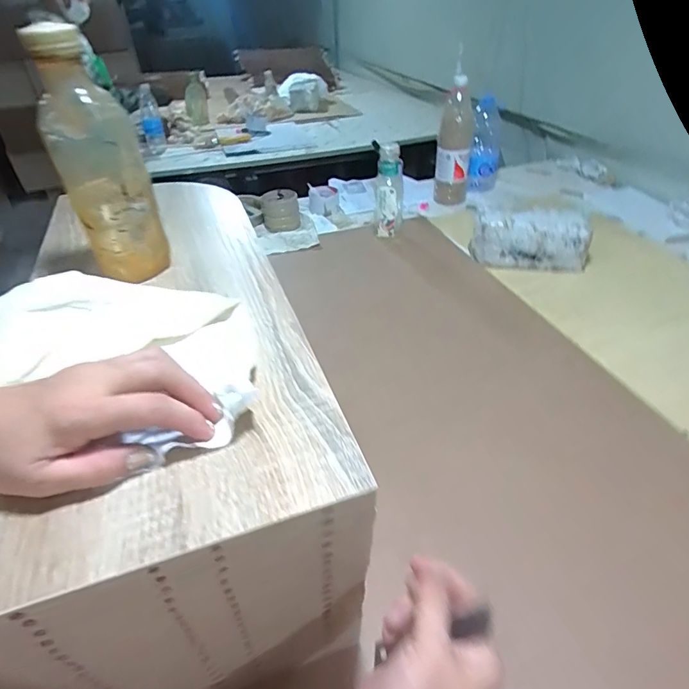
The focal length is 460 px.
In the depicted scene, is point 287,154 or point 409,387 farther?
point 287,154

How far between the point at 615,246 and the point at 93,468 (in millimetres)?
1073

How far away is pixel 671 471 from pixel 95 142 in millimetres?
662

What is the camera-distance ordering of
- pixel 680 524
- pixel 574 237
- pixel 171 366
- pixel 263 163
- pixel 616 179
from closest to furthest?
pixel 171 366, pixel 680 524, pixel 574 237, pixel 616 179, pixel 263 163

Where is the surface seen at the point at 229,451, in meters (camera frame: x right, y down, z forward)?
(-0.074, 0.068, 0.292)

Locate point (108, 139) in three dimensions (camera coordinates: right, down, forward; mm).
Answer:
(-198, -172, 383)

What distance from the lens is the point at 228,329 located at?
0.40 m

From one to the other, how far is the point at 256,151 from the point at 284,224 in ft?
2.50

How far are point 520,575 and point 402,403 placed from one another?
28.0cm

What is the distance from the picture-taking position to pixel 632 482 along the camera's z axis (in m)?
0.52

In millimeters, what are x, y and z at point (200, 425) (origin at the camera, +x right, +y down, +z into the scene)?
(-90, 51, 286)

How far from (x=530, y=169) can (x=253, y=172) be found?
3.288 ft

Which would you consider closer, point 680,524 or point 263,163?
point 680,524

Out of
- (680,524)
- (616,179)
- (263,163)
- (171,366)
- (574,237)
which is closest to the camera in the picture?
(171,366)

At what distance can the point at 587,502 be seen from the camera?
53.1 centimetres

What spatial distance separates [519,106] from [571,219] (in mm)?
1123

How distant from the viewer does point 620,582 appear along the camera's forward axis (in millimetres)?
489

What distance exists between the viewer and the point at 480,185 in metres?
1.37

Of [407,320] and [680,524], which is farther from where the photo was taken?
[407,320]

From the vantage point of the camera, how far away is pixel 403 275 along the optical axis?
40.60 inches

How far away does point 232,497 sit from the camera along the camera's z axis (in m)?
0.27

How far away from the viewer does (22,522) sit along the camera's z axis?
259mm

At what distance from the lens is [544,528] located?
1.756ft
